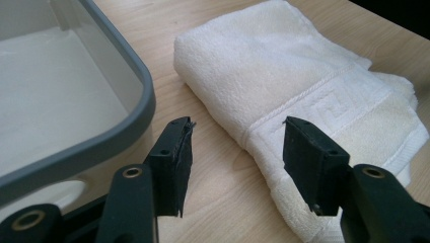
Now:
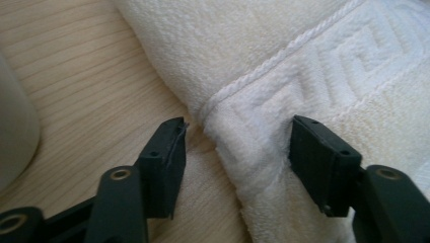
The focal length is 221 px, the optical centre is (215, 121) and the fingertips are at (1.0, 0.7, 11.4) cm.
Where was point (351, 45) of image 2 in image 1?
[323, 103]
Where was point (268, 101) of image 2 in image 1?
[278, 130]
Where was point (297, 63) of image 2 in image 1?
[292, 112]
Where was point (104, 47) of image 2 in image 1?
[180, 109]
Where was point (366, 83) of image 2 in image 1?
[335, 124]
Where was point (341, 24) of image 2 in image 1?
[315, 93]
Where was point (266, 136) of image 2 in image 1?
[278, 149]
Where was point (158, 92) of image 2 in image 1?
[215, 133]
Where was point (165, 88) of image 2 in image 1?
[220, 129]
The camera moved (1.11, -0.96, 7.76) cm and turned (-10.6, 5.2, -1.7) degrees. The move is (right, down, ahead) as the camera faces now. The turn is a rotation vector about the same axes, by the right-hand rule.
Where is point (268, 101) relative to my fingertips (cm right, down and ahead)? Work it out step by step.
Match in image 1: (278, 130)
Lens distortion: small, but there's too little parallax to triangulate reliably
Depth ≈ 10.0 cm
Right of the camera = (x - centre x) · depth / focal length = (268 - 215) · 10.0 / 221 = 2.4 cm
Down from the camera = (y - centre y) · depth / focal length = (101 - 121) · 10.0 / 221 = -0.9 cm
From the fingertips = (right, down, depth) - fingertips = (2.4, -0.9, 10.0) - (1.0, 0.7, 11.4) = (1.4, -1.6, -1.4) cm
Between the fingers? no
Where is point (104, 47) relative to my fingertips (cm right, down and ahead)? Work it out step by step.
Match in image 1: (180, 109)
Lens distortion: small
Corrected for the turn = (180, 109) rotated by (10.6, -5.2, 1.7) degrees = (159, 65)
Parallax in x = 159 - 104 = 55 px
Pixels from centre = 159 - 215 = -56 px
Depth = (focal length · move right - pixels from centre · move ahead) / parallax = (221 · 1.11 - (-56) · 7.76) / 55 = (245.31 - (-434.56)) / 55 = 679.87 / 55 = 12.4 cm
Right of the camera = (x - centre x) · depth / focal length = (104 - 215) · 12.4 / 221 = -6.2 cm
Down from the camera = (y - centre y) · depth / focal length = (47 - 121) · 12.4 / 221 = -4.2 cm
From the fingertips = (right, down, depth) - fingertips = (-6.2, -4.2, 12.4) - (1.0, 0.7, 11.4) = (-7.2, -4.9, 1.0) cm
Between the fingers? no
